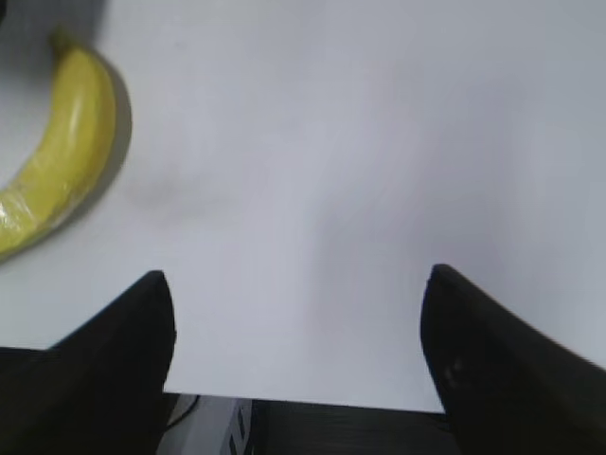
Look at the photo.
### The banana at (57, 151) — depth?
approximately 268 millimetres

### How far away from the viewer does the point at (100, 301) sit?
approximately 312 millimetres

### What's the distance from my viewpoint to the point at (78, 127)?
approximately 266 millimetres

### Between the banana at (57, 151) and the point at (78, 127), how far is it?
approximately 18 millimetres

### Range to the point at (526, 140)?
approximately 299 millimetres

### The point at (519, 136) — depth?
approximately 298 millimetres

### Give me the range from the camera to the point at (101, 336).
approximately 88 millimetres

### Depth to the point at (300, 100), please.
approximately 295 millimetres

